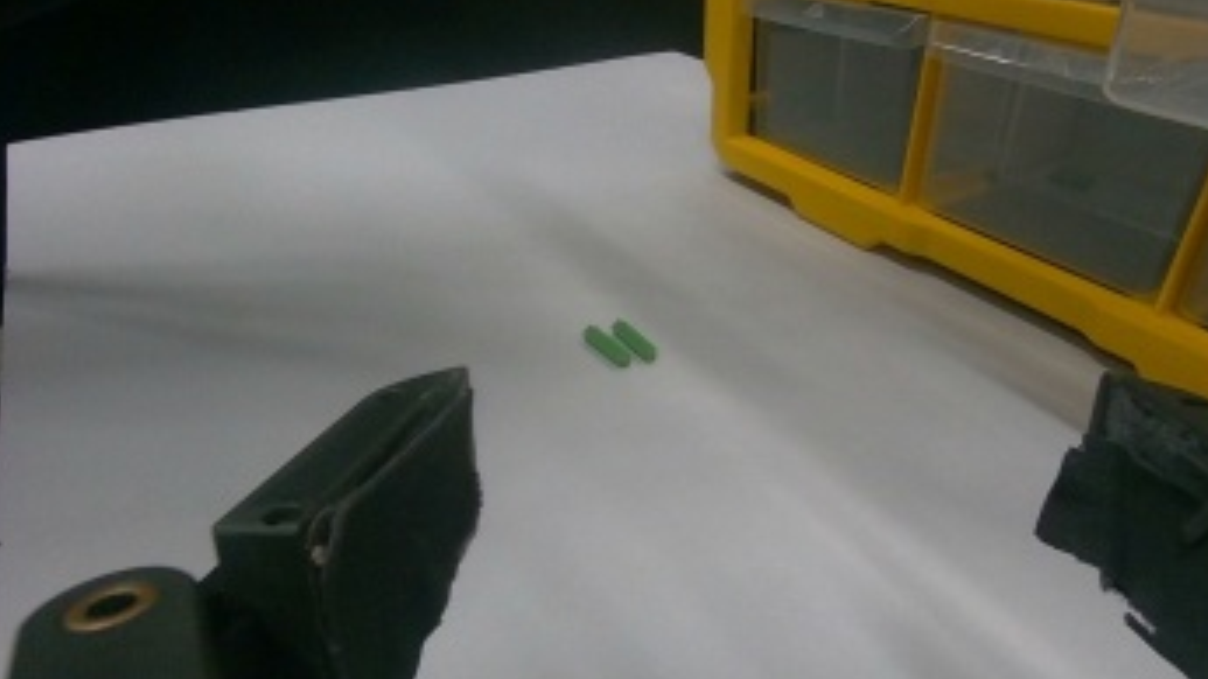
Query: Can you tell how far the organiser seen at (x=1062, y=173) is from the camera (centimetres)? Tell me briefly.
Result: Measured from the camera, the organiser seen at (x=1062, y=173) is 29.1 cm away.
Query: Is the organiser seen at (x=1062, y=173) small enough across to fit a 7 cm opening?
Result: no
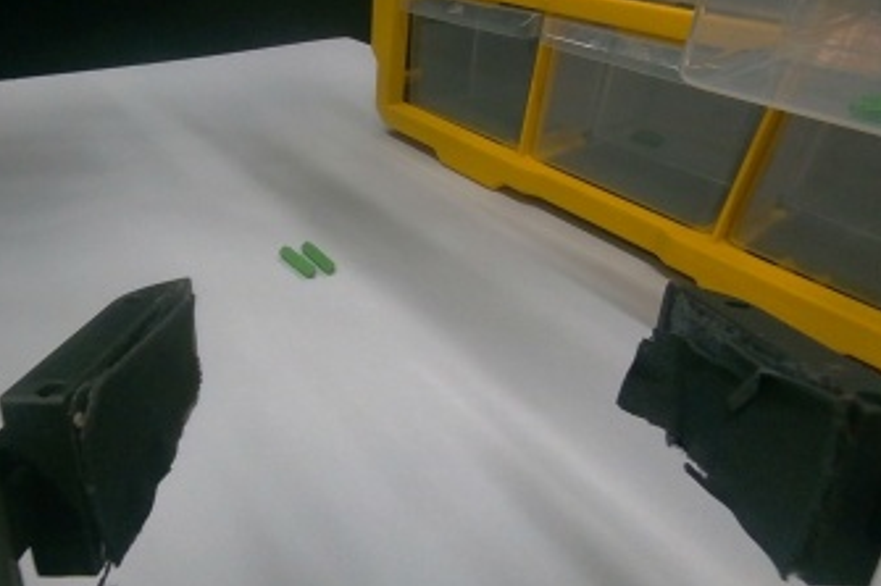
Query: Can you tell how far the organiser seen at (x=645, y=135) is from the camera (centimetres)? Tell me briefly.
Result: Measured from the camera, the organiser seen at (x=645, y=135) is 28.9 cm away.
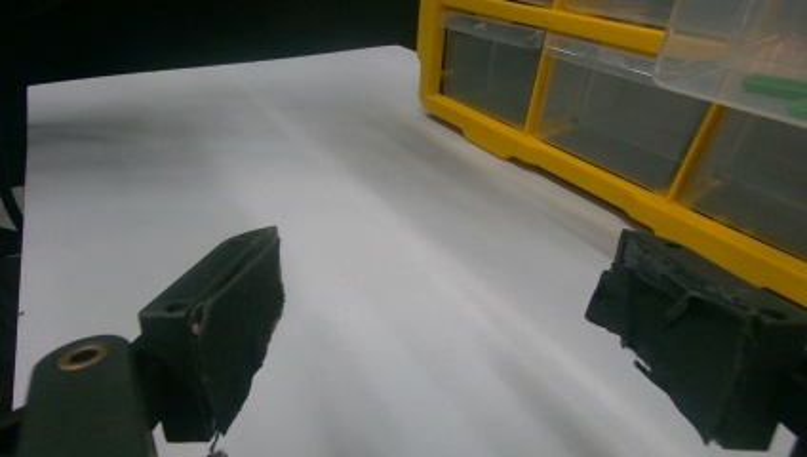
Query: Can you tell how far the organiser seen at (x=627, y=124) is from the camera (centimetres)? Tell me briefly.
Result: Measured from the camera, the organiser seen at (x=627, y=124) is 28.0 cm away.
